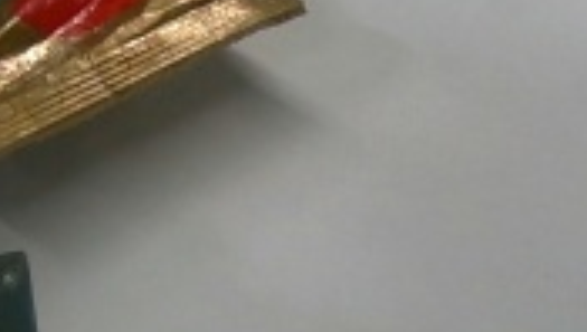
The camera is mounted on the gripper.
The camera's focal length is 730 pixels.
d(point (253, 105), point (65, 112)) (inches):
2
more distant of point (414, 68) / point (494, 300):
point (414, 68)
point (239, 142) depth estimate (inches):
7
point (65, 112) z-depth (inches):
6
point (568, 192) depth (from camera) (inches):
6
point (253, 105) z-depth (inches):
7
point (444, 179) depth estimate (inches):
6
